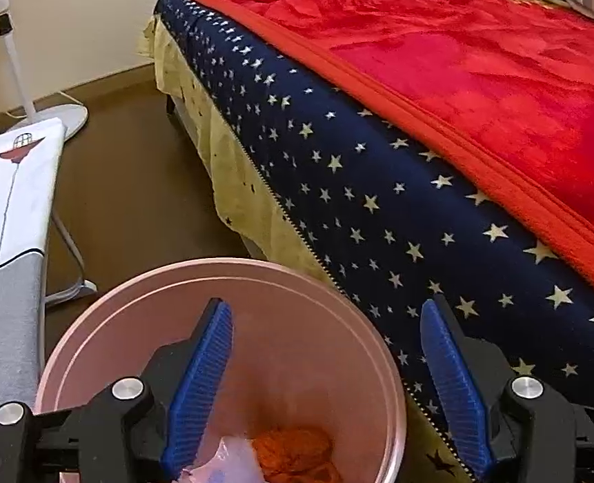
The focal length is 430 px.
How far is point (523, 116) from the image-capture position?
200mm

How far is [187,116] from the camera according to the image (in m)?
0.831

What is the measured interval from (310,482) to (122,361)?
0.748 ft

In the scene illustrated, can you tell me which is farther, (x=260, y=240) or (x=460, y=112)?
(x=260, y=240)

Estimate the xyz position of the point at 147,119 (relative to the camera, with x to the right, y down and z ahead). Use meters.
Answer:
(-0.519, -0.410, 1.358)

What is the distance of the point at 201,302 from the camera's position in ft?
1.141

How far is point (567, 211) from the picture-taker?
0.488ft

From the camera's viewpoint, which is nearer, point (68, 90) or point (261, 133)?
point (261, 133)

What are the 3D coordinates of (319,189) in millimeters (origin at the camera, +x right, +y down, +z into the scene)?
(15, -35, 286)

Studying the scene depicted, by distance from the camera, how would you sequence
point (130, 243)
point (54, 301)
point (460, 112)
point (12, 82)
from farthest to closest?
point (12, 82), point (130, 243), point (54, 301), point (460, 112)

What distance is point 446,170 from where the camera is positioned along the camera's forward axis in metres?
0.196

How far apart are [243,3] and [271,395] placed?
1.532 feet

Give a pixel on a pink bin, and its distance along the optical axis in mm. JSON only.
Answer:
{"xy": [214, 266], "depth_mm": 338}

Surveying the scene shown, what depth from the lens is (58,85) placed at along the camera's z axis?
1368 mm

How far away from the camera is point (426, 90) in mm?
237

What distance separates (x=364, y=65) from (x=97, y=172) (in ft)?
3.465

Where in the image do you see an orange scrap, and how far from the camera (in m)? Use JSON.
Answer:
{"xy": [294, 452], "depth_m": 0.416}

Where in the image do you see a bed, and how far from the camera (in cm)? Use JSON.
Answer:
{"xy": [532, 139], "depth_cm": 18.5}

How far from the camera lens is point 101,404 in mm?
73

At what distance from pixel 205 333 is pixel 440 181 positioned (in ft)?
0.460
